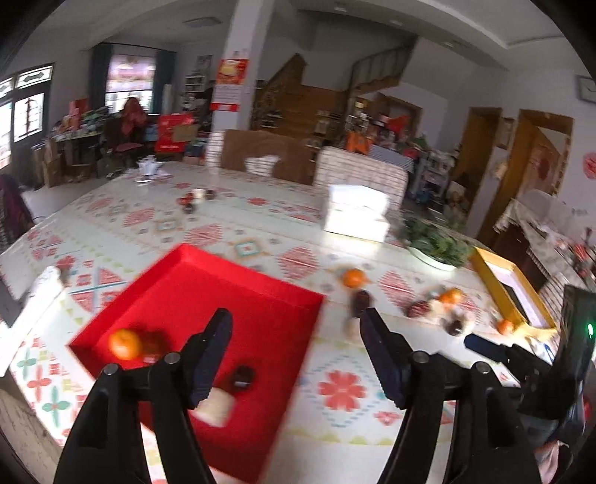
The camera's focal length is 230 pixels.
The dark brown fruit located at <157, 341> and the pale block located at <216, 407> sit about 0.092 m from each other.
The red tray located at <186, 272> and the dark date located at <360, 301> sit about 0.249 m from each other.
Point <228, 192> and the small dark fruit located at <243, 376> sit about 0.499 m from each other.
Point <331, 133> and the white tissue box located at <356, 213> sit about 3.059 m from each other.
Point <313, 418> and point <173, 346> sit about 0.166 m from each other.
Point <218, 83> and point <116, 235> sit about 2.485 m from each other.
